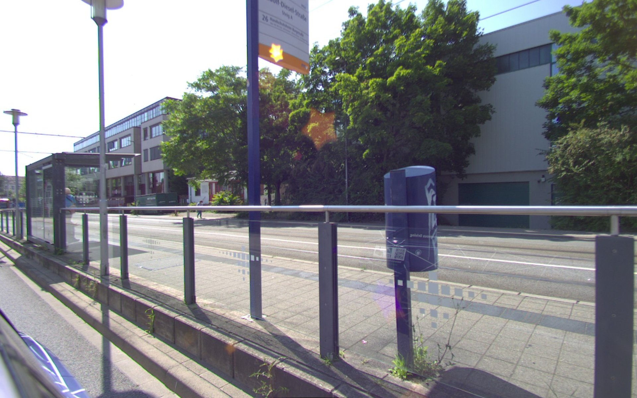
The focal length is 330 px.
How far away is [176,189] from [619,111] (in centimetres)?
4615

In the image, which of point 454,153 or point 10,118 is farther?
point 454,153

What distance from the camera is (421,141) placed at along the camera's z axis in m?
17.7

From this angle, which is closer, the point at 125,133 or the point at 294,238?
the point at 294,238

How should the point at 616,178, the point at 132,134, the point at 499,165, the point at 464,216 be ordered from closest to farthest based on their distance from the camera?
1. the point at 616,178
2. the point at 499,165
3. the point at 464,216
4. the point at 132,134

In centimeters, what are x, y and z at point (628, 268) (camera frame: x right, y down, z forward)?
(484, 106, 508)

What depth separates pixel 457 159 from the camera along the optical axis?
19.0 meters

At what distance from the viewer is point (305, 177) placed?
2142cm

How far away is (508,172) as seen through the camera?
19.6m

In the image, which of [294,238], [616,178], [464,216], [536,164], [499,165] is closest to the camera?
[294,238]

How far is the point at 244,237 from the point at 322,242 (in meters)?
3.24

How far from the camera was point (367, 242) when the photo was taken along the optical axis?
29.3ft

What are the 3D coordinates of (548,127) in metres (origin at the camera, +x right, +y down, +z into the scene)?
(12.87, -3.74, 18.16)

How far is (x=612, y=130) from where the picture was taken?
1189 cm

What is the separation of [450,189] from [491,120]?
4.74 m

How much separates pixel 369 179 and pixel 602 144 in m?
9.88

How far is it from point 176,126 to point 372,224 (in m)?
15.9

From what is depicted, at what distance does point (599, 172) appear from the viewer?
12.5 metres

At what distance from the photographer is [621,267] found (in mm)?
5182

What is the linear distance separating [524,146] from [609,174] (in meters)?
7.15

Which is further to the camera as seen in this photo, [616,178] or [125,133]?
[125,133]

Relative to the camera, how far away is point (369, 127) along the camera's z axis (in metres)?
16.2

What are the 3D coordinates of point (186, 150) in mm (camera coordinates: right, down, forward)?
(-9224, -3364, 23966)
